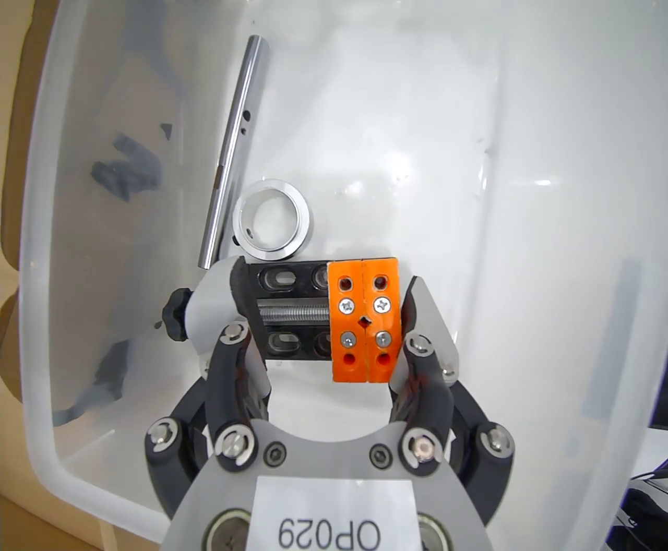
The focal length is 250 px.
Looking at this photo, what's the depth of the spot at pixel (591,369), in millimetres?
139 millimeters
Looking at this photo, what's the depth of the spot at pixel (65,299), in millimetres?
97 millimeters
Looking at this photo, what's the depth of the spot at pixel (381,361), in millimetres?
110 millimeters
Looking at this photo, what's the depth of the spot at pixel (459,420), in millimetres?
76 millimeters
Looking at this photo, what's the depth of the spot at pixel (555,52), in millimetres?
134 millimeters
